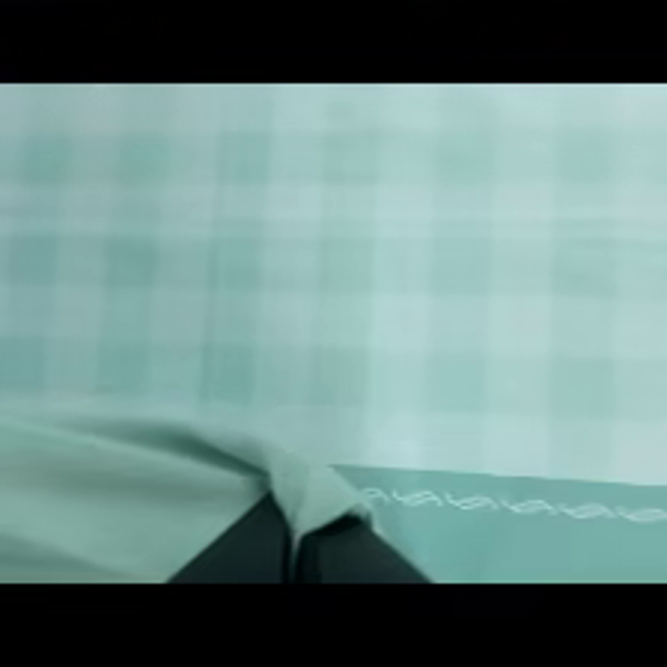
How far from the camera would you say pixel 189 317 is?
0.504 metres

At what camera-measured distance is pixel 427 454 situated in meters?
0.465

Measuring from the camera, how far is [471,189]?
0.476 metres

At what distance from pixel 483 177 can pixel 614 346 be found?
14.5 cm

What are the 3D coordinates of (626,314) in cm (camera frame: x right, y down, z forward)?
(22.2, -3.7, 45.1)

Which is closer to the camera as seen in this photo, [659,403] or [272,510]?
[272,510]

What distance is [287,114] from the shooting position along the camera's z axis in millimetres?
504

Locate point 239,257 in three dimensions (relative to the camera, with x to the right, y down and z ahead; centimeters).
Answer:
(-3.7, -8.3, 50.1)

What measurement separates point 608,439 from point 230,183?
0.318 meters

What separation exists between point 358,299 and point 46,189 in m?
0.260

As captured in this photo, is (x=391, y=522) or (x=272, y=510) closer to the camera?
(x=272, y=510)

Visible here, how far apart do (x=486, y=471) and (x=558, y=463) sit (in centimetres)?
4.6

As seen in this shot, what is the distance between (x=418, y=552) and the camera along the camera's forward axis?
1.512 feet

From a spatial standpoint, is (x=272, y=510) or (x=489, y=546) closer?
(x=272, y=510)

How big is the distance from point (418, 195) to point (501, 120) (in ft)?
0.249

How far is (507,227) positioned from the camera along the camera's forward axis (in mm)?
470

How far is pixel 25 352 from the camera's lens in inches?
20.58

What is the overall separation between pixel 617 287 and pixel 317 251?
8.02 inches

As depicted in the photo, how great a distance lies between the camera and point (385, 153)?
1.606ft

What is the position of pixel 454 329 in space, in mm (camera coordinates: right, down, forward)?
(113, -29, 470)

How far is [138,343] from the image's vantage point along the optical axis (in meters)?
0.509
